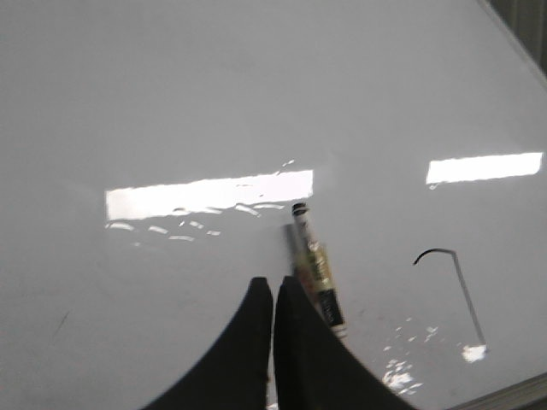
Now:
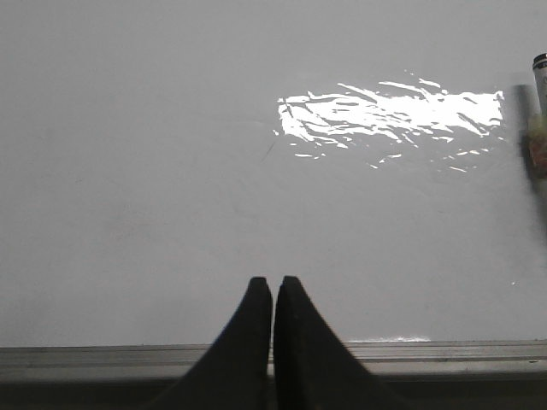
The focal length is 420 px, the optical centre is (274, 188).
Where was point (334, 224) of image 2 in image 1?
[134, 389]
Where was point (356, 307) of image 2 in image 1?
out of view
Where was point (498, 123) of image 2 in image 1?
[274, 260]
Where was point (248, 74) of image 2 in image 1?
[36, 243]
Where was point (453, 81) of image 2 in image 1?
[235, 227]
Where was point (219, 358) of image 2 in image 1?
on the gripper
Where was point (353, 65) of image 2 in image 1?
[147, 221]
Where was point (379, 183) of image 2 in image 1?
[177, 335]
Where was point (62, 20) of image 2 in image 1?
out of view
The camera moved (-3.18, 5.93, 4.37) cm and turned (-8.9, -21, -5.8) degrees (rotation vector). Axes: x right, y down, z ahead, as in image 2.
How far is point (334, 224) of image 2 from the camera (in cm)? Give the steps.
Same point in image 1: (134, 389)
Lens distortion: small
With the camera's turn undone = (134, 389) rotated by (8.9, 21, 5.8) degrees = (282, 299)
Disparity in y = 299 - 224 = 75 px
Pixels from centre = 299 - 188 = 111 px
Depth = (focal length × move down - pixels from centre × move ahead) / disparity = (420 × 5.93 - 111 × 4.37) / 75 = (2490.6 - 485.07) / 75 = 2005.53 / 75 = 26.7 cm
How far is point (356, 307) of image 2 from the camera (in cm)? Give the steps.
Same point in image 1: out of view, so can't triangulate
Depth by eye ≈ 25.8 cm
